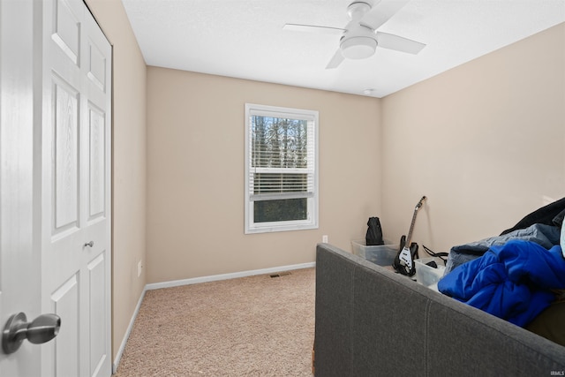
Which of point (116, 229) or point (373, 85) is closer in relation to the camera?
point (116, 229)

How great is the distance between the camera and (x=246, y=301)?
2.78 metres

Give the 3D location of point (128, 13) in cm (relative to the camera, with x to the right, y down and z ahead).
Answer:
(-120, -136, 216)

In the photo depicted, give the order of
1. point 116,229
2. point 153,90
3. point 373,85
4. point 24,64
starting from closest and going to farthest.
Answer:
1. point 24,64
2. point 116,229
3. point 153,90
4. point 373,85

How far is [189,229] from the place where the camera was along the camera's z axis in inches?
128

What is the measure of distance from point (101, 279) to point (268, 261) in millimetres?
2259

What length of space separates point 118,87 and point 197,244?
1.94 metres

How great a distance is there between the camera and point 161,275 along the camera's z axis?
3.14m

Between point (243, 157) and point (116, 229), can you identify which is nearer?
point (116, 229)

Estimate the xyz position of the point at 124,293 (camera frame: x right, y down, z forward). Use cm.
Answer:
(-118, 78, 207)

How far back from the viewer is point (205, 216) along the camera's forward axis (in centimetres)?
331

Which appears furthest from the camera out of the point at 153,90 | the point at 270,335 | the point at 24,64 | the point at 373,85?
the point at 373,85

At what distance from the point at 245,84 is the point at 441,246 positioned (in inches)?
121

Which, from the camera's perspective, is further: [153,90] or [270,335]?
[153,90]

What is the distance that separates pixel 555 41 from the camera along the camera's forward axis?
7.45 feet

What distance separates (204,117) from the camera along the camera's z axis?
3.29 metres

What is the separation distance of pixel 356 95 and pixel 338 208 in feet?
5.56

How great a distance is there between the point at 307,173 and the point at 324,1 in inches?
87.1

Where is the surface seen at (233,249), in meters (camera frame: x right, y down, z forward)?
(-0.61, 0.75, 3.44)

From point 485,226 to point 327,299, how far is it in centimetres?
232

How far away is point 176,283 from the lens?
318cm

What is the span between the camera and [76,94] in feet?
4.04

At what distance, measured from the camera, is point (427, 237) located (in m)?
3.48
